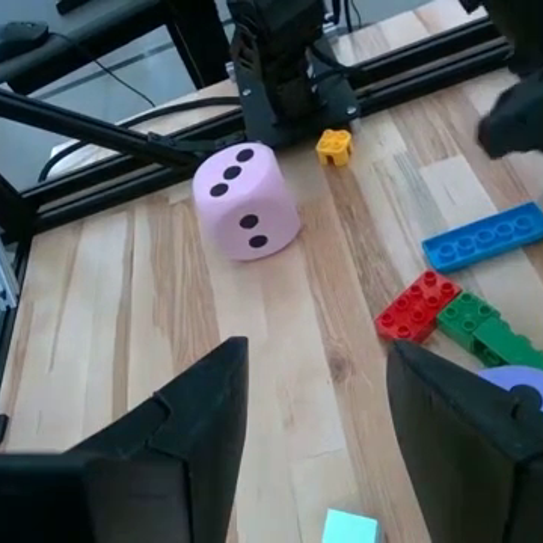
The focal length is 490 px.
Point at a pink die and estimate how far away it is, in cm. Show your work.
Position in the image: (240, 193)
Edges: (221, 151), (266, 254)
Size in the image = √((266 − 221)² + (254 − 151)²) = 112 px
Actual size ≈ 10.3 cm
Distance from the camera = focal length × actual size / size in the image = 490 × 10.3 / 112 = 45.1 cm
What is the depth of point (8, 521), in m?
0.04
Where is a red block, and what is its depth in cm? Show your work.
Position in the image: (404, 322)
Edges: (390, 339), (448, 281)
Size in the image = √((448 − 390)² + (339 − 281)²) = 82 px
Actual size ≈ 6.3 cm
Distance from the camera = focal length × actual size / size in the image = 490 × 6.3 / 82 = 37.6 cm
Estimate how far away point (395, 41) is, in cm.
61.0
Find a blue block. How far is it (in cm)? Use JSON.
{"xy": [519, 227], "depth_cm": 39.2}
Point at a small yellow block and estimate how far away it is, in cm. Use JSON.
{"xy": [335, 145], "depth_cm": 50.4}
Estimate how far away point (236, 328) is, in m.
0.43
